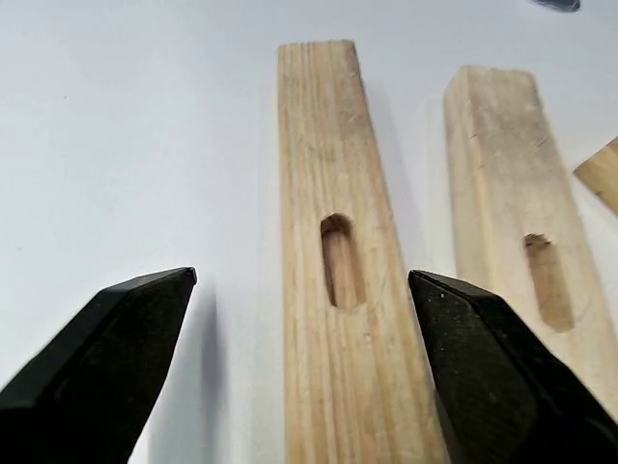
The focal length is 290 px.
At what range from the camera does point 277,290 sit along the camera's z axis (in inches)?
4.69

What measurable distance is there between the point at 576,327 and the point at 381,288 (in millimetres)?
65

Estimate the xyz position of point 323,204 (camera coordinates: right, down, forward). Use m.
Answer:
(0.005, -0.017, 0.105)

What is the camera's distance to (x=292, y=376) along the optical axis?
0.268ft

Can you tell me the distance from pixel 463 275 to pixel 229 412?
103 mm

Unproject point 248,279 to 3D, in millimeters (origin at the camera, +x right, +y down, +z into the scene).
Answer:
(-25, 11, 119)

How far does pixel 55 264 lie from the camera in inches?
4.60

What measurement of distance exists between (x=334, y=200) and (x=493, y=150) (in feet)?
0.24

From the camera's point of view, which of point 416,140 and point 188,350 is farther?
point 416,140

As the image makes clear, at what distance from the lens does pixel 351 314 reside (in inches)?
3.49

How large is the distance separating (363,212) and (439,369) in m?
0.06

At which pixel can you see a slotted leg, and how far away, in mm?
(338, 290), 98 mm

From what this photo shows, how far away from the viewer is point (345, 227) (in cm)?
10.6

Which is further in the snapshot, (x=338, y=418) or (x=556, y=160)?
(x=556, y=160)

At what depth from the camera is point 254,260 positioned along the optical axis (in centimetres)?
12.3

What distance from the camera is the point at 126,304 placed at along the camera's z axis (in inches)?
2.60

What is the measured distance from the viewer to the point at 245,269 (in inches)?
4.78
